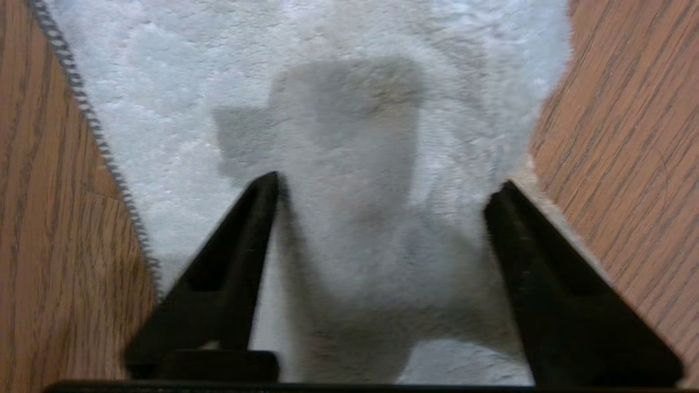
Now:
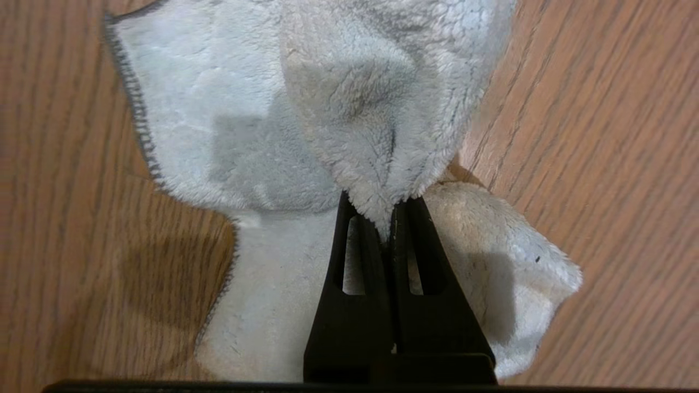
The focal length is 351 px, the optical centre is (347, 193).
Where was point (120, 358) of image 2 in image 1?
out of view
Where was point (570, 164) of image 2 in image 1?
[604, 183]
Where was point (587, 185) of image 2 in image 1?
[624, 208]
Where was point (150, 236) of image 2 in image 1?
[116, 260]
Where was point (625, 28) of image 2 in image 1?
[679, 21]
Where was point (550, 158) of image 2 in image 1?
[580, 176]
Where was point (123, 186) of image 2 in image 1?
[82, 205]
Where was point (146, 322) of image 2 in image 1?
[115, 355]
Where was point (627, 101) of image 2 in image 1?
[677, 109]
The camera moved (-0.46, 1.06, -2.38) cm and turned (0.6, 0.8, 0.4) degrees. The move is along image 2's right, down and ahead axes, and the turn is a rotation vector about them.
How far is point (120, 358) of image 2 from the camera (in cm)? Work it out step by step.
In image 1: out of view, so can't triangulate
Estimated depth ≈ 19.4 cm
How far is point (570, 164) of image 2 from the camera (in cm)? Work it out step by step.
In image 1: (604, 183)
Lens distortion: small
With the camera's turn undone = (604, 183) rotated by (-0.6, -0.8, -0.4) degrees = (596, 185)
Shift in x = 596 - 570 = 26 px
Pixels from centre = 596 - 347 = 249 px
Depth = (focal length * move right - pixels from centre * move ahead) / shift = (351 * (-0.46) - 249 * (-2.38)) / 26 = (-161.46 - (-592.62)) / 26 = 431.16 / 26 = 16.6 cm
